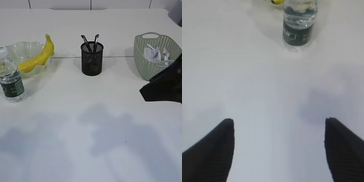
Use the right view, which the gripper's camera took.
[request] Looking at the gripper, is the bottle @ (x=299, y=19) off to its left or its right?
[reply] right
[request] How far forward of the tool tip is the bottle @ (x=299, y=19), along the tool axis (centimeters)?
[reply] 24.2 cm
